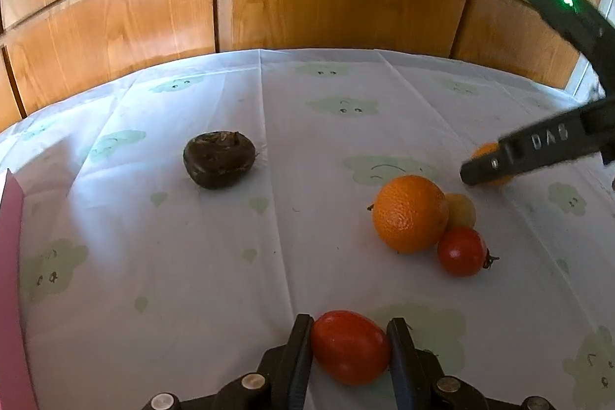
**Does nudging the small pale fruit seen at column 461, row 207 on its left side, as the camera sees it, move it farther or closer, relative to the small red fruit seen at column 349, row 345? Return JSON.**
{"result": "farther"}

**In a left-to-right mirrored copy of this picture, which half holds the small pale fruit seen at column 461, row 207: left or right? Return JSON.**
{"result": "left"}

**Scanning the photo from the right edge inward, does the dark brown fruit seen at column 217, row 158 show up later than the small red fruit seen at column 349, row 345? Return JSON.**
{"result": "yes"}

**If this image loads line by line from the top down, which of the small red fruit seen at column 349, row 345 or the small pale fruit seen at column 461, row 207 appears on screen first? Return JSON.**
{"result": "the small pale fruit"}

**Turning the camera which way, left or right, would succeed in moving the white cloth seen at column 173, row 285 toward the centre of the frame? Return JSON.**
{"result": "left"}

